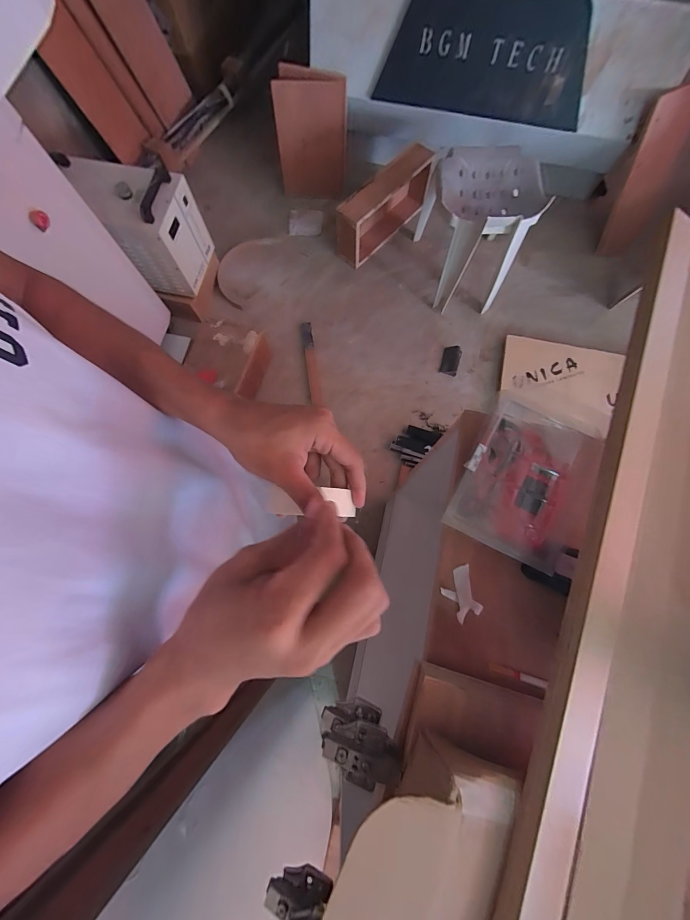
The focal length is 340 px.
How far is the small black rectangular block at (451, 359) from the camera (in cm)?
153.3
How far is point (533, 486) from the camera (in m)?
0.37
